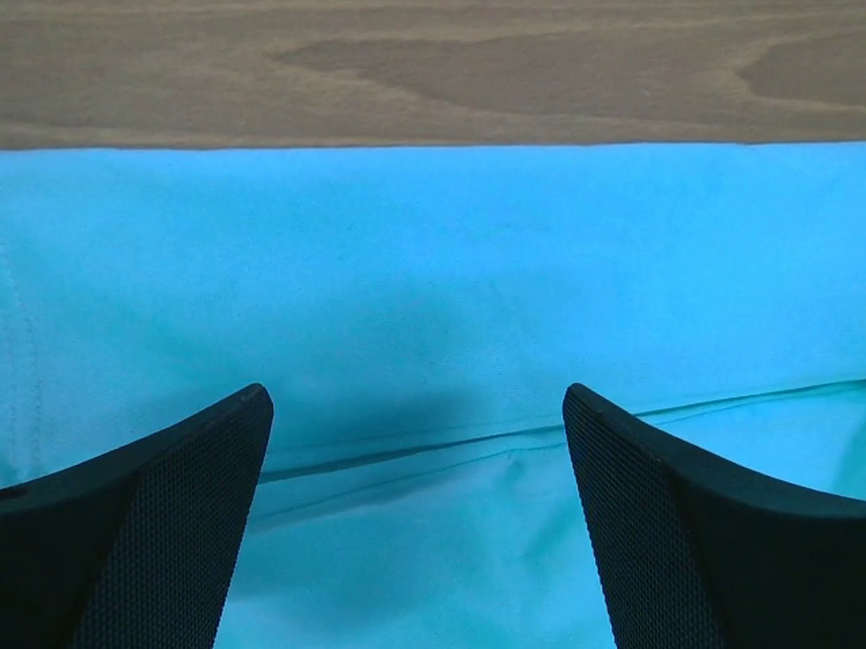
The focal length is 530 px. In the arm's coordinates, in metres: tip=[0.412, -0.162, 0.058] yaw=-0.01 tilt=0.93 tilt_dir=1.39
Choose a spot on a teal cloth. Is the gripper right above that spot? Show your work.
Teal cloth: at (416, 298)
Going straight down, the gripper lands at: (395, 388)
Error right in the image ≈ 0.008 m
Error up in the image ≈ 0.031 m
Image right, in the arm's axes = (cos(yaw), sin(yaw)) = (cos(-0.01), sin(-0.01)) = (1.000, -0.010)
Image up, in the arm's axes = (-sin(yaw), cos(yaw)) = (0.010, 1.000)
Move = error right · image right + error up · image up = 0.008 · (1.000, -0.010) + 0.031 · (0.010, 1.000) = (0.008, 0.031) m
New position = tip + move = (0.412, -0.162) + (0.008, 0.031) = (0.420, -0.131) m
Length of the move = √(0.008² + 0.031²) = 0.032 m
Lined up (within 0.02 m)? 0.032 ≥ 0.02, so no
